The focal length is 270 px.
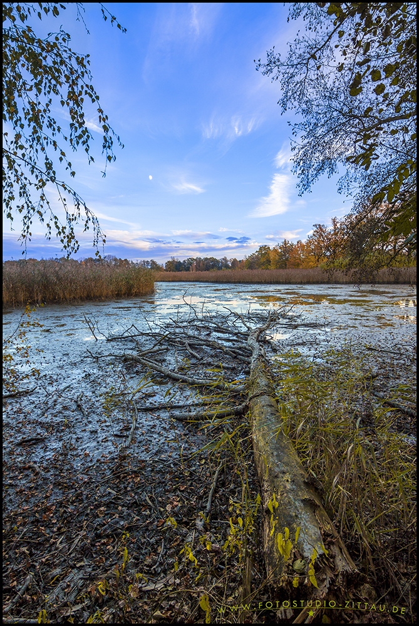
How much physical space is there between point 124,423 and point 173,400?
23.4 inches

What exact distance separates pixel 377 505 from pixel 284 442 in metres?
0.54

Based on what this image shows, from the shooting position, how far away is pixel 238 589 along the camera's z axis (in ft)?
3.72

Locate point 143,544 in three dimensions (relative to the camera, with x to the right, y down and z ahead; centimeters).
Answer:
(-34, 119, 138)

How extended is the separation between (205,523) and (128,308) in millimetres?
8749

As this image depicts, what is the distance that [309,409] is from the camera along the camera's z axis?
1.97 m

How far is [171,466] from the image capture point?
6.38 feet

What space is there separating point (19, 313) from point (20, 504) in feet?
26.7

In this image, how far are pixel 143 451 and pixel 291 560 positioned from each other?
1.38 meters

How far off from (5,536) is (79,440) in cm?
83

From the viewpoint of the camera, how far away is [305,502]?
1.27 m

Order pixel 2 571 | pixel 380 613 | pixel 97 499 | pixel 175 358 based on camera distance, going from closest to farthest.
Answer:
pixel 380 613 < pixel 2 571 < pixel 97 499 < pixel 175 358

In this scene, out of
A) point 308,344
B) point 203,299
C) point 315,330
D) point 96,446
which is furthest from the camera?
point 203,299

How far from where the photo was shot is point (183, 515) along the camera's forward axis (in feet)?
5.03

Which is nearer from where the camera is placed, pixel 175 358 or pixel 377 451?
pixel 377 451

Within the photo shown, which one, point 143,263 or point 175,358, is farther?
point 143,263

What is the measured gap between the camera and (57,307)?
1008 centimetres

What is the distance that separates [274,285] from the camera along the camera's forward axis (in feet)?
76.3

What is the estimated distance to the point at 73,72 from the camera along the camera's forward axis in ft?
9.77

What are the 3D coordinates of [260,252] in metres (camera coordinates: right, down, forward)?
(11.57, -13.62, 60.44)

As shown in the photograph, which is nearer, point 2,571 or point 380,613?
point 380,613

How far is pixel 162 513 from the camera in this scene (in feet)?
5.10

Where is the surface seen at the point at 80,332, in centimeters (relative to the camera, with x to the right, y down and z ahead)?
(-292, 45, 607)
